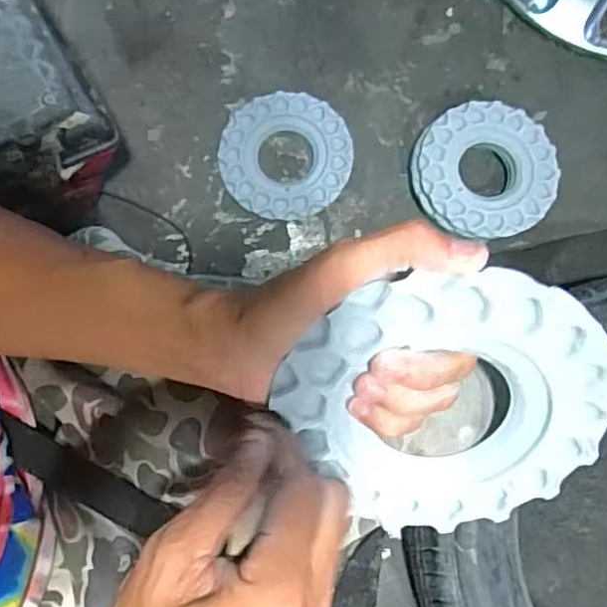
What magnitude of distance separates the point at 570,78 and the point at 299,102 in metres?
0.370

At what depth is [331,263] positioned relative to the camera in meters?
0.272

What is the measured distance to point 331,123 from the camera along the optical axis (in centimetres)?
80.0

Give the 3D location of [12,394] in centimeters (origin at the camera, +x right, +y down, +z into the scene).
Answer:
(-16.9, 5.2, 36.4)

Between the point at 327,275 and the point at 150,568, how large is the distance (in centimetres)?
14.1

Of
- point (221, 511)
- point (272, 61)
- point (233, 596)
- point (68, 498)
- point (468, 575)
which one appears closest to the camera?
point (233, 596)

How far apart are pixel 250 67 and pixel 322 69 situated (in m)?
0.096

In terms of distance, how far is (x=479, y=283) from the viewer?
26.8 centimetres

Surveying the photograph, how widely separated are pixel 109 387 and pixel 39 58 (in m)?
0.398

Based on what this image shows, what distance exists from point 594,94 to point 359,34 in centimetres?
32.3

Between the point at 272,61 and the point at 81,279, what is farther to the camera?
the point at 272,61

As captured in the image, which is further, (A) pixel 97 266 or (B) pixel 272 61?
(B) pixel 272 61

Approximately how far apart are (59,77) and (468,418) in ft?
1.602

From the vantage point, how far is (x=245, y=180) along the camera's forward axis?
0.796m

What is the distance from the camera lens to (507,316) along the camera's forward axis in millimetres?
278

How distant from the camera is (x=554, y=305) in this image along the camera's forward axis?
27.4 centimetres

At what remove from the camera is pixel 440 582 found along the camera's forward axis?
581 millimetres

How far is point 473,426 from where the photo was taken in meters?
0.339

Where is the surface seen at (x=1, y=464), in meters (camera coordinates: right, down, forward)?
(-0.165, 0.087, 0.343)

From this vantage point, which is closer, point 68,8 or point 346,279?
point 346,279

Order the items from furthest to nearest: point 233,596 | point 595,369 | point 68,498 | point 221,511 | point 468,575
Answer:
point 468,575 → point 68,498 → point 595,369 → point 221,511 → point 233,596

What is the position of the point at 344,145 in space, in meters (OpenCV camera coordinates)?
(0.052, -0.201, 0.796)

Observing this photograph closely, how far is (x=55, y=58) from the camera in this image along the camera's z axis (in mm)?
605
